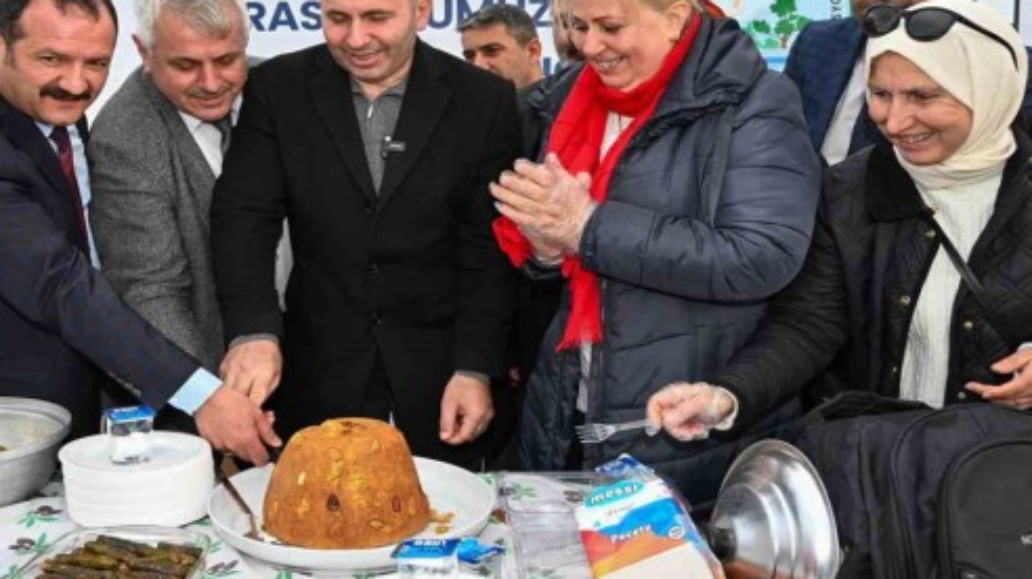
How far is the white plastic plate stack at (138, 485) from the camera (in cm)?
179.8
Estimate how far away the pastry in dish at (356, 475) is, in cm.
175.4
